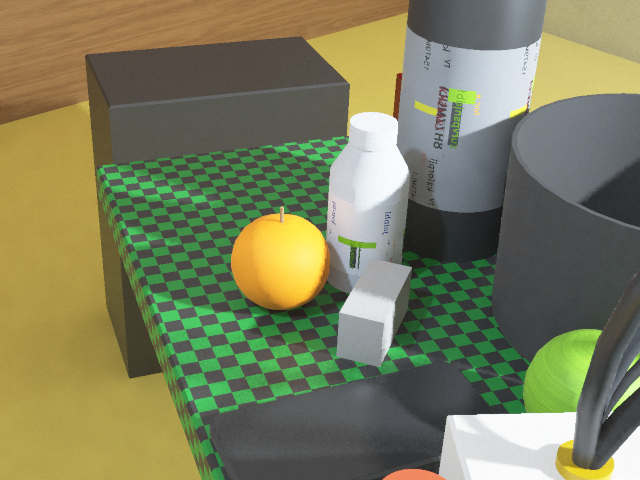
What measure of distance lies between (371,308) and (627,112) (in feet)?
0.777

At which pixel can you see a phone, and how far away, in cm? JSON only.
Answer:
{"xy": [348, 427], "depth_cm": 52.1}

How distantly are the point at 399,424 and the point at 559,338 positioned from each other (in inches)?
3.79

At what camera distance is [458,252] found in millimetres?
680

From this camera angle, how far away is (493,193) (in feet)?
2.170

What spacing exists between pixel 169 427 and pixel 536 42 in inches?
53.72

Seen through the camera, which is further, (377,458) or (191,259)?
(191,259)

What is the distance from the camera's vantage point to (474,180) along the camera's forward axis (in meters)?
0.651

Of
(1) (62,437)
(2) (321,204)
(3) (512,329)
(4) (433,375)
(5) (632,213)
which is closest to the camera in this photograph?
(4) (433,375)

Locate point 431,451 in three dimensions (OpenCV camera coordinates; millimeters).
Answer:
(58, 110, 508)

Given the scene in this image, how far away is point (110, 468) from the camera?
5.684ft

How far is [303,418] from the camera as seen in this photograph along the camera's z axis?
0.525 meters

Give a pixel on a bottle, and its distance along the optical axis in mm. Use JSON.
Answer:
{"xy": [366, 200], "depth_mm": 607}

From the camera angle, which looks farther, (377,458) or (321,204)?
(321,204)

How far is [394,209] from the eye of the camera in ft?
2.020

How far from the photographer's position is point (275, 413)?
52.8 cm

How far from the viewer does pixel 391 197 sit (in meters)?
0.609

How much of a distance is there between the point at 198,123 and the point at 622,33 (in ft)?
7.887

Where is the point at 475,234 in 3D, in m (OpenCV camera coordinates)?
(0.107, -0.004, 0.674)
